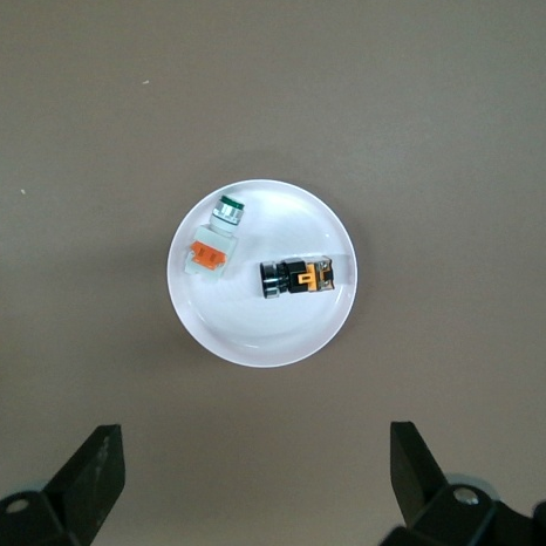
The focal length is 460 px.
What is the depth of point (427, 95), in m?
0.42
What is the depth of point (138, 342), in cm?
47.5
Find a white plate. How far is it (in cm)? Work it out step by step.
Location: (261, 334)
Edge pixels: (166, 273), (357, 273)
Apparent size = 357 - 166 = 191 px
Real size ≈ 18.6 cm
Distance = focal length × real size / apparent size = 460 × 18.6 / 191 = 44.8 cm
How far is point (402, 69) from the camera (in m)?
0.42
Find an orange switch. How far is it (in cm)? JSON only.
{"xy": [300, 279], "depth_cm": 41.9}
